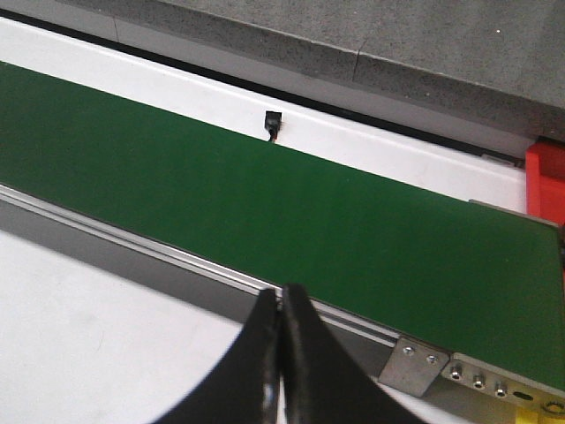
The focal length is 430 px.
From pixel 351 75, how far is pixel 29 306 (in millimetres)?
408

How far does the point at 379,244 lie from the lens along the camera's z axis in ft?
1.112

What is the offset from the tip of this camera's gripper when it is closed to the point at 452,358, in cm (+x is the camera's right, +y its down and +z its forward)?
(10.7, 6.8, 16.3)

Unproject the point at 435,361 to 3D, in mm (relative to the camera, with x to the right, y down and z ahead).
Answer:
(102, 105, 288)

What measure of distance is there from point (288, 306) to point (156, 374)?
267 millimetres

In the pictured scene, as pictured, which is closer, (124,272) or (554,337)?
(554,337)

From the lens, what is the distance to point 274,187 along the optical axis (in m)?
0.372

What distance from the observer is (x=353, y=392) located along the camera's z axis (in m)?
0.068

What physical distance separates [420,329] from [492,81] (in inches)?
12.51

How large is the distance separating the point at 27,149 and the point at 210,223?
0.622ft

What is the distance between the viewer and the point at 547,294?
1.046ft

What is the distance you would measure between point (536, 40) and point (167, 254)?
0.534m

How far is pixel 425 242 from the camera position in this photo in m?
0.344

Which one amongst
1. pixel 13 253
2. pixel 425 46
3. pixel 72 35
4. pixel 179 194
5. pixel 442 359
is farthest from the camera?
pixel 72 35

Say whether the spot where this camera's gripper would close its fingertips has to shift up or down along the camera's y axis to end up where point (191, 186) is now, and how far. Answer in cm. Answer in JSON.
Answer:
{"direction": "up", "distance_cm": 4.4}

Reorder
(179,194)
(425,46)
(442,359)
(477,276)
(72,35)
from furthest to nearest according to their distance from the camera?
(72,35), (425,46), (179,194), (477,276), (442,359)

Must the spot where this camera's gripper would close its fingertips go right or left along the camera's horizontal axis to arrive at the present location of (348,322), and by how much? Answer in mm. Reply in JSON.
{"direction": "right", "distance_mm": 44}

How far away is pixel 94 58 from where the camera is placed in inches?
25.12

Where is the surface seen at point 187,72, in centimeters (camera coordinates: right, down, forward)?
(-13.4, -18.6, 63.1)

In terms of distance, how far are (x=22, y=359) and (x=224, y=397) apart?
0.330 metres

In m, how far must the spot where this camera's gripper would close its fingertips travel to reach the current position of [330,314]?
0.192

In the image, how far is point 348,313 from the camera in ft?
0.973

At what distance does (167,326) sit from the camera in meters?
0.353

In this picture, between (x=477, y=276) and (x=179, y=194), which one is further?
(x=179, y=194)

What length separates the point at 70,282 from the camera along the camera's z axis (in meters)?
0.375

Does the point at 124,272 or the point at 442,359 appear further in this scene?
the point at 124,272

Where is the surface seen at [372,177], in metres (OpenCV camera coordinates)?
(0.083, -0.021, 0.391)
